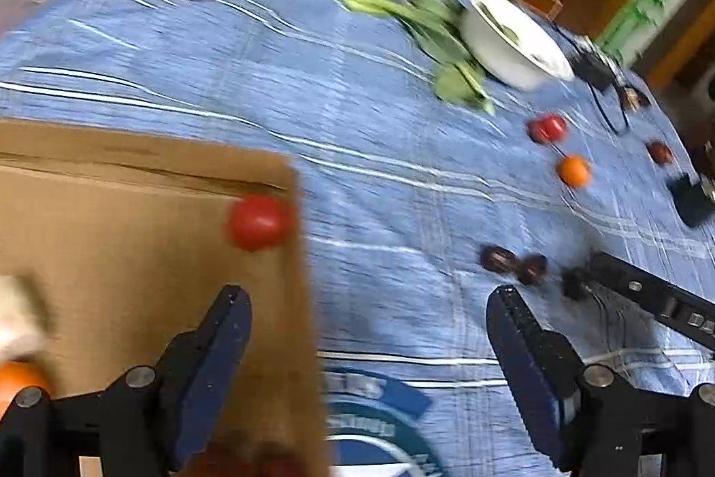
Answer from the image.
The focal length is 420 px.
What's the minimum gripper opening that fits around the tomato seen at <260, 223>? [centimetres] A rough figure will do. 3
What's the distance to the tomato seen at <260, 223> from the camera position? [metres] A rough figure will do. 0.21
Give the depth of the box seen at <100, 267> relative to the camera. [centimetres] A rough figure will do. 18
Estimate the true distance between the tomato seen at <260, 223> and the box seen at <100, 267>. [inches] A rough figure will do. 4
